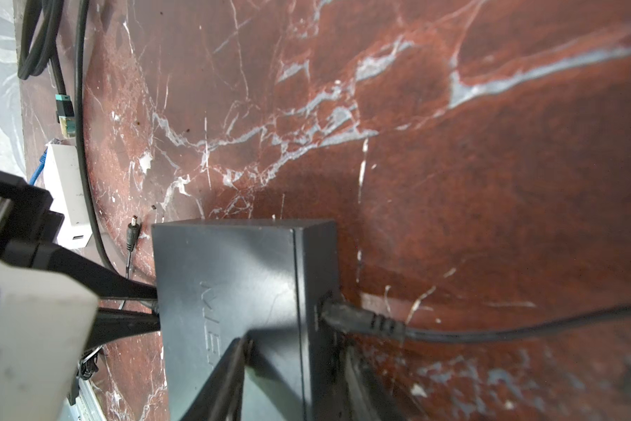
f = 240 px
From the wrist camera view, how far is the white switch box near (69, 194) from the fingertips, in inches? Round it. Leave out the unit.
12

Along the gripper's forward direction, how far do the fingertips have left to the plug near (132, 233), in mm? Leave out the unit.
109

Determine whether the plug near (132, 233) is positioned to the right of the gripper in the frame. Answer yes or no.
no

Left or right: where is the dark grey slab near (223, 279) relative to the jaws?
left

